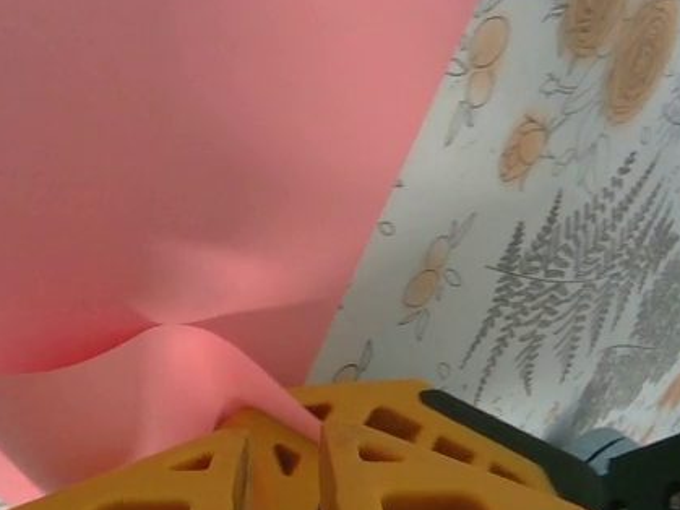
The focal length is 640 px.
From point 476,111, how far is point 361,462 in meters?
0.092

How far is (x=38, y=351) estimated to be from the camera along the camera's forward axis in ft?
0.307

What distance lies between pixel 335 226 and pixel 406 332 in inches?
1.99

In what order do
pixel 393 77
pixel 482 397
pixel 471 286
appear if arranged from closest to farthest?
1. pixel 393 77
2. pixel 471 286
3. pixel 482 397

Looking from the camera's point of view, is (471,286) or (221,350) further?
(471,286)

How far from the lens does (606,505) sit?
143 mm

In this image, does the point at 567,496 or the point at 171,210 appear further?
the point at 567,496

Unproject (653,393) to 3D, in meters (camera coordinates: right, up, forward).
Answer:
(0.192, -0.085, 0.420)

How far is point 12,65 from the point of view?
7.3cm

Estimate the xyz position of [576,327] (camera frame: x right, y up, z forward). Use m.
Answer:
(0.092, -0.028, 0.262)

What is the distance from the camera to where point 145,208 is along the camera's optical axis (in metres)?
0.096

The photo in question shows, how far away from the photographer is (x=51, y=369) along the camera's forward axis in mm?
97

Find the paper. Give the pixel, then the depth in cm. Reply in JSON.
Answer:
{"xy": [150, 88], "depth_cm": 8.7}

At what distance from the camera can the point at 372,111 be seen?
0.399 ft

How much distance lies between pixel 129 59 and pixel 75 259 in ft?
0.099

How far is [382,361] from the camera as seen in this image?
6.59 inches

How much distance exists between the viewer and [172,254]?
10.4 centimetres

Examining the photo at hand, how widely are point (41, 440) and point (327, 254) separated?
0.063 m
